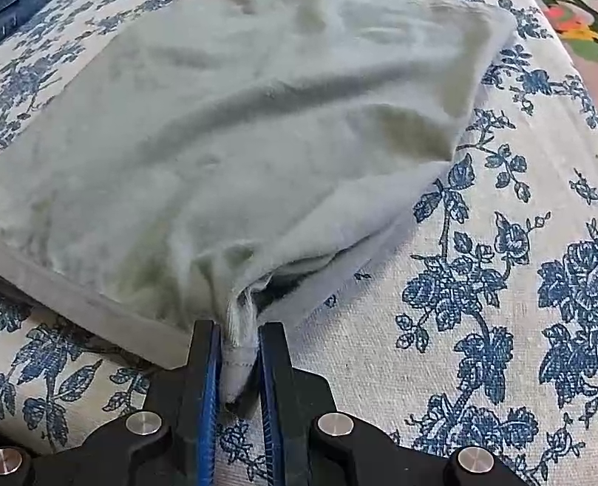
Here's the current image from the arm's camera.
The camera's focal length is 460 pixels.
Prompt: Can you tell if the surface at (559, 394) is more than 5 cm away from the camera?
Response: Yes

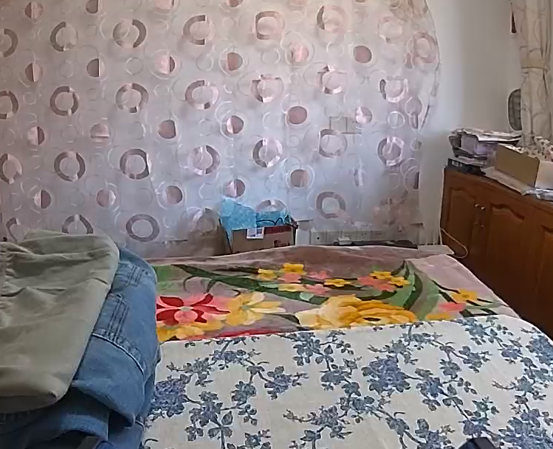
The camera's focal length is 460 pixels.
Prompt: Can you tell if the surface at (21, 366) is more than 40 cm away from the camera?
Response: No

